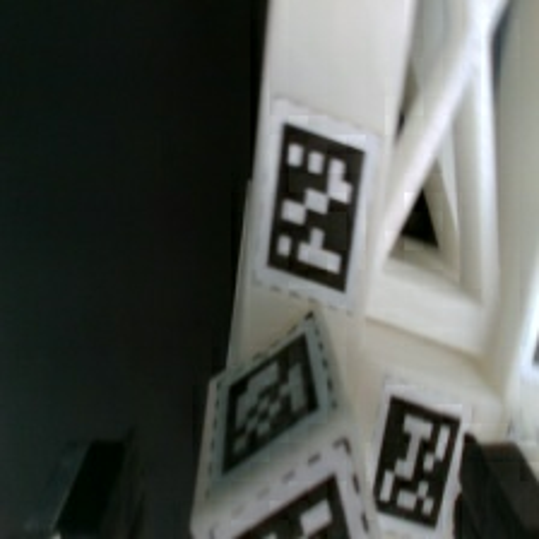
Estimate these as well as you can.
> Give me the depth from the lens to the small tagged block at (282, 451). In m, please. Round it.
~0.07 m
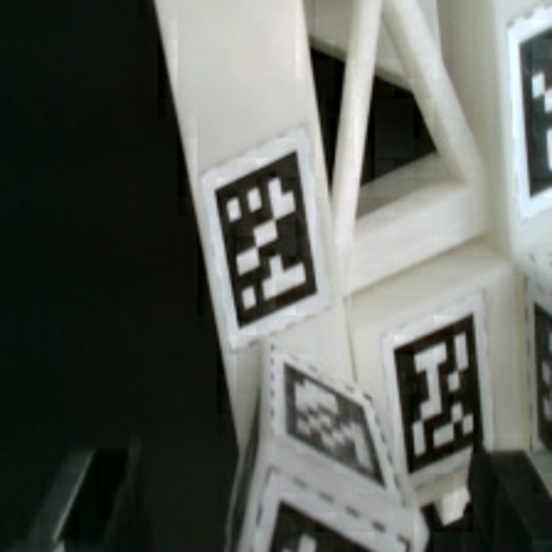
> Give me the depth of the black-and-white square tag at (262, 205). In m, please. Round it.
~0.09 m
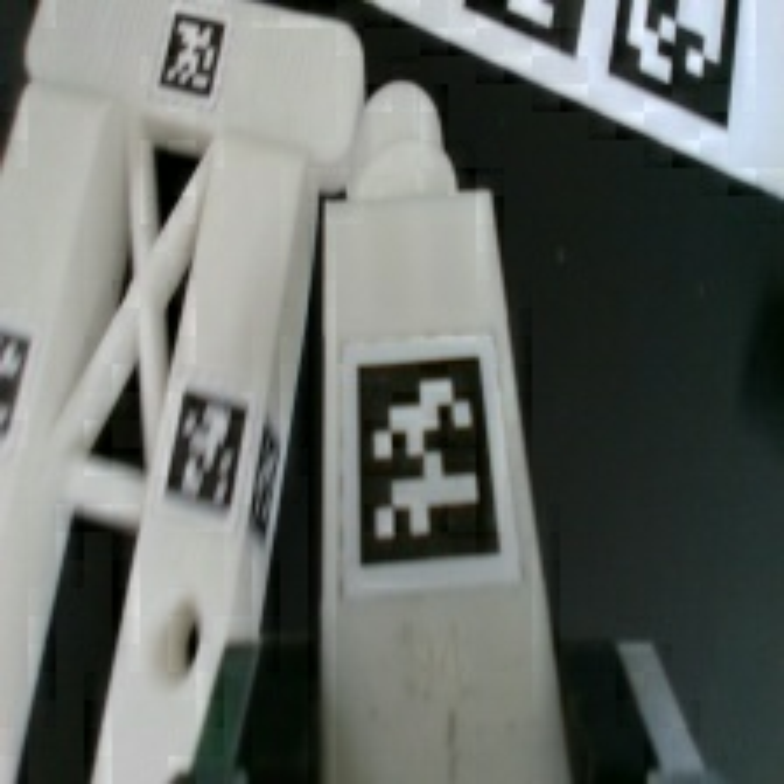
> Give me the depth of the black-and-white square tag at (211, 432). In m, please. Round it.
~0.17 m
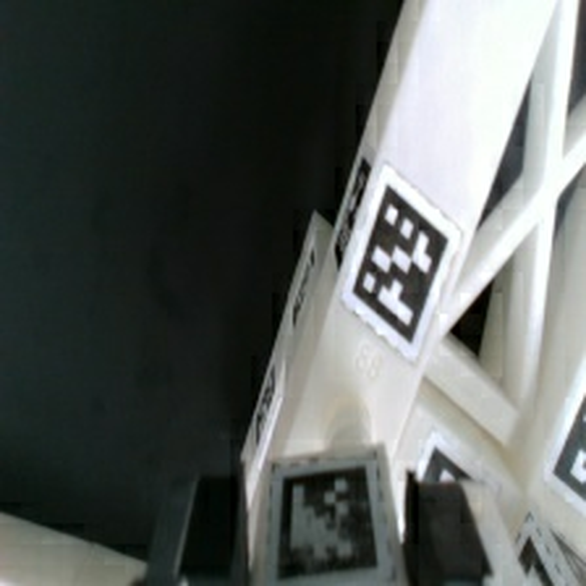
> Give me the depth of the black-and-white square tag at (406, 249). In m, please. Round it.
~0.12 m
